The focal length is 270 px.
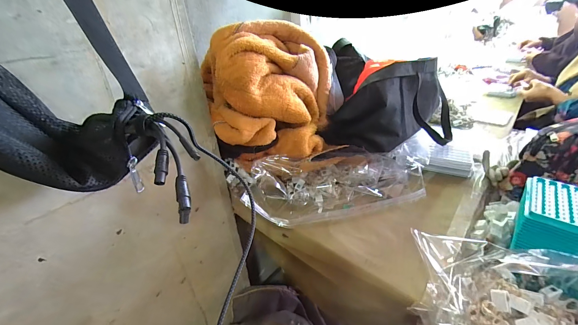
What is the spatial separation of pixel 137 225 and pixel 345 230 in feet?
1.285

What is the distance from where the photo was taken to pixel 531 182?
18.65 inches

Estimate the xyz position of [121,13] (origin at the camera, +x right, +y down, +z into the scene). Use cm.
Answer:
(-25.2, -22.4, 40.6)

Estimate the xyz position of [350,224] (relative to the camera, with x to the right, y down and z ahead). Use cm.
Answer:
(12.3, 12.4, 53.9)

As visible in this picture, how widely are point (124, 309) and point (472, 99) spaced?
4.573ft

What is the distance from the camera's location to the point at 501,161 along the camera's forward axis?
0.738m

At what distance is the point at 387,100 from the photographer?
57.1 cm

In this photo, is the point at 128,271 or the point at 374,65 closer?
the point at 128,271

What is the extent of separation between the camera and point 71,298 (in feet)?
1.450

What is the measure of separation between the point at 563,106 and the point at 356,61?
811 millimetres

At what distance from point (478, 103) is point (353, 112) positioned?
0.787m

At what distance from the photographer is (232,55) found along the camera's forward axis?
20.24 inches

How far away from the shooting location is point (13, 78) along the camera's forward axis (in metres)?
0.331

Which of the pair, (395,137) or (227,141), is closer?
(227,141)

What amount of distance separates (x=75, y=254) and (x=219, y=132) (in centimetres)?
31.9

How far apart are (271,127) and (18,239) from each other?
0.421m

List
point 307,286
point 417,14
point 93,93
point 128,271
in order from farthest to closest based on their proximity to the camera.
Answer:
point 417,14 → point 307,286 → point 128,271 → point 93,93

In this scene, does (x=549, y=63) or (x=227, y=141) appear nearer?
(x=227, y=141)

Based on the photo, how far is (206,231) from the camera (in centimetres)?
63.2

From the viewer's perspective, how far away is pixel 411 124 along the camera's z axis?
671 millimetres

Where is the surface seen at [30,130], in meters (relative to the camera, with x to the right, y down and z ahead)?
(-0.293, -0.036, 0.306)

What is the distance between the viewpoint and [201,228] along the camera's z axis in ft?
2.030

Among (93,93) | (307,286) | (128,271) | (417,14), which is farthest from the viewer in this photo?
(417,14)
